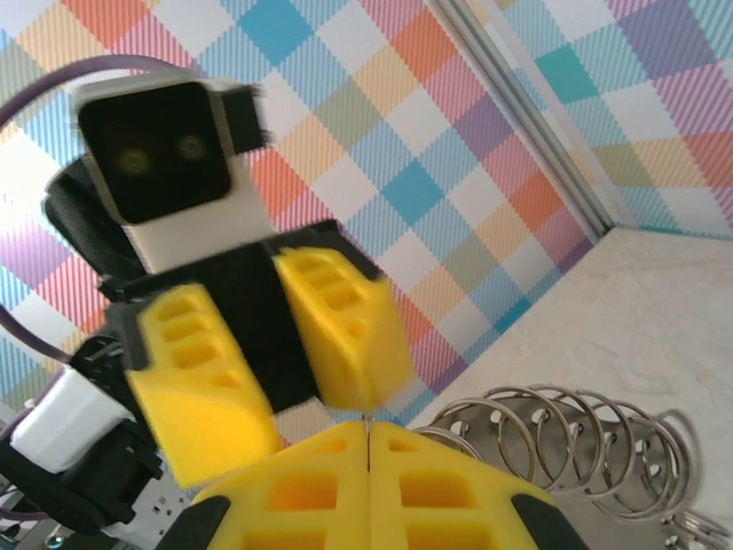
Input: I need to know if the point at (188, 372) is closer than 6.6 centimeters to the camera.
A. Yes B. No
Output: B. No
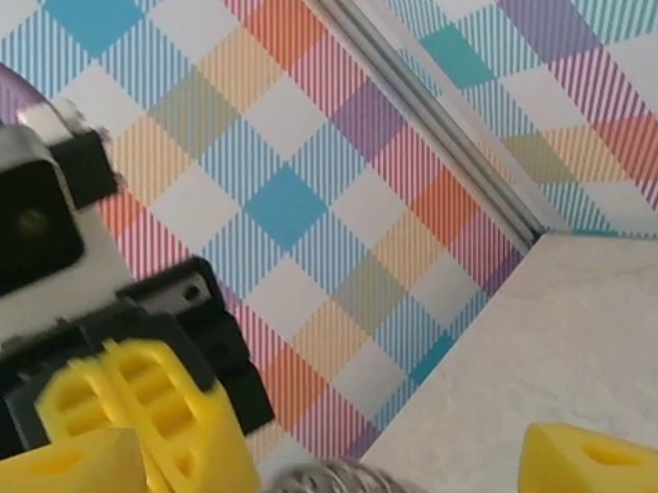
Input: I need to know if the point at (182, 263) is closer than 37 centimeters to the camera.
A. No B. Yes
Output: B. Yes
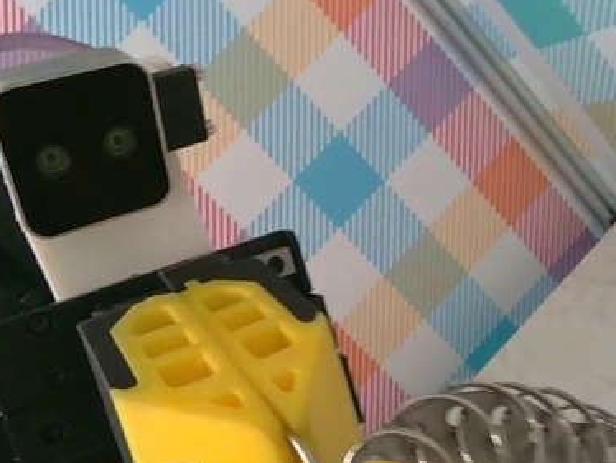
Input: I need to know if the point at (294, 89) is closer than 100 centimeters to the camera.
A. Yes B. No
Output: A. Yes
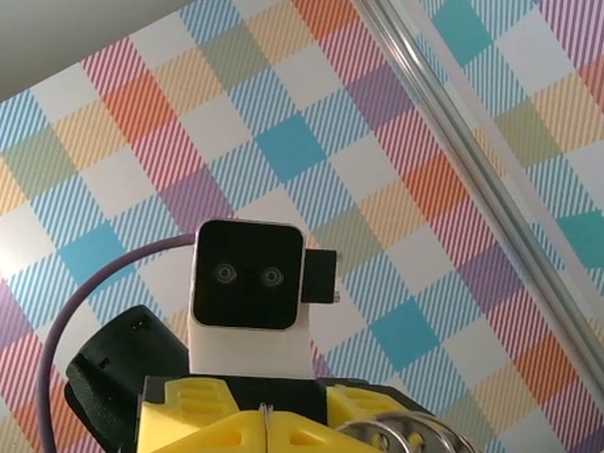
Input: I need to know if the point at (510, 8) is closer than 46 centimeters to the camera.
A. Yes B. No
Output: B. No
